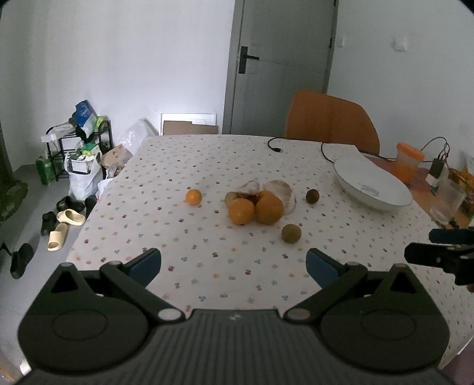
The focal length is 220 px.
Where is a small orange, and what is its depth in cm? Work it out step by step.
Location: (240, 209)
Endpoints: (228, 211), (254, 211)
Span in pixels = 254 - 228 = 26 px
Physical span ~ 3.7 cm
Distance = focal length * physical span / span in pixels = 220 * 3.7 / 26 = 31.3 cm
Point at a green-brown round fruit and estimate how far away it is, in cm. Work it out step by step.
Location: (292, 232)
Endpoints: (281, 233), (301, 233)
Span in pixels = 301 - 281 = 20 px
Physical span ~ 2.7 cm
Distance = focal length * physical span / span in pixels = 220 * 2.7 / 20 = 29.7 cm
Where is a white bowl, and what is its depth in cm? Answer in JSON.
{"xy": [364, 181], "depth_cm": 46.8}
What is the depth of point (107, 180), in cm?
137.3
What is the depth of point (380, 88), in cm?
103.5
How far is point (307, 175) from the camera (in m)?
0.462
